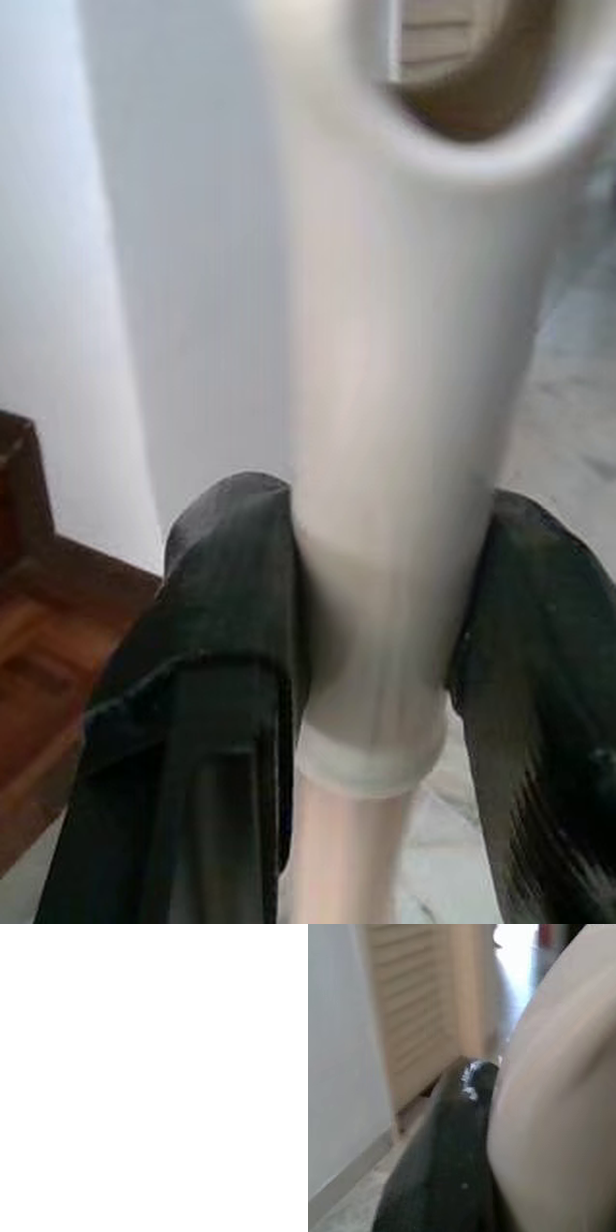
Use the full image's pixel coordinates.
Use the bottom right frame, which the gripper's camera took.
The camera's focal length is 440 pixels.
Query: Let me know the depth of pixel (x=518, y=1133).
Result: 2.2 in
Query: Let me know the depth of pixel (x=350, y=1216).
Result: 43.1 in
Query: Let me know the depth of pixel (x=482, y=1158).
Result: 2.3 in
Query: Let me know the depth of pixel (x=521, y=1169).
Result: 2.3 in
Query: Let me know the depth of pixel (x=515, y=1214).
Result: 2.4 in
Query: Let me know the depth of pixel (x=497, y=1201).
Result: 2.4 in
